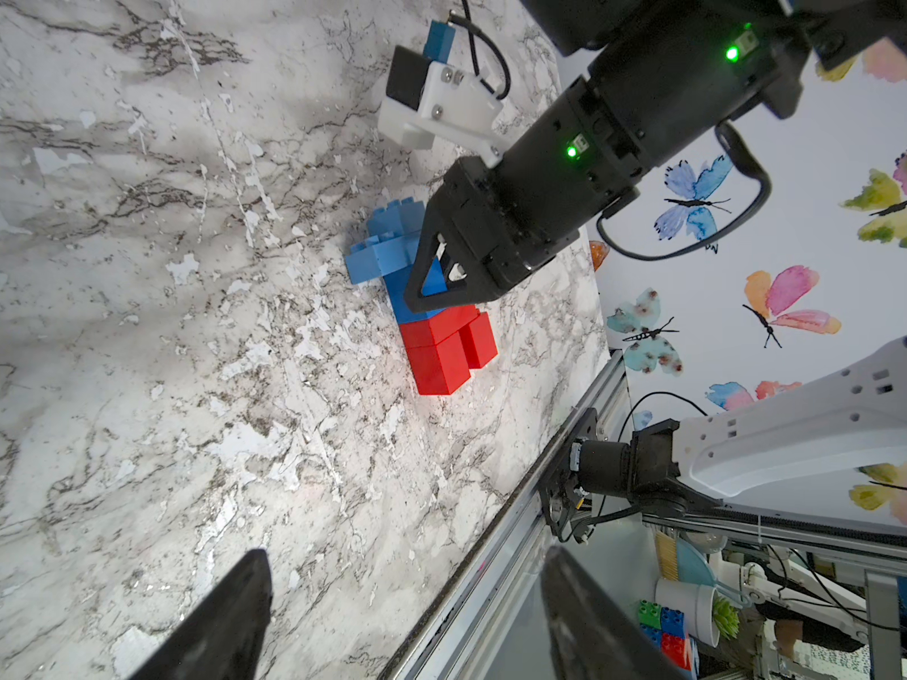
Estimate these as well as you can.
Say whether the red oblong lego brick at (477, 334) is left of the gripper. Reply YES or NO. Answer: NO
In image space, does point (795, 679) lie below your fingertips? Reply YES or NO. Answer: YES.
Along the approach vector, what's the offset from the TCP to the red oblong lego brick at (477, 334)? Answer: It's 218 mm.
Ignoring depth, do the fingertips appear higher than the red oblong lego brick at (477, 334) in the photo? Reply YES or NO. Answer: NO.
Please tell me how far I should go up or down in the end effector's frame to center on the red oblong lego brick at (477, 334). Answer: Go 43 mm down.
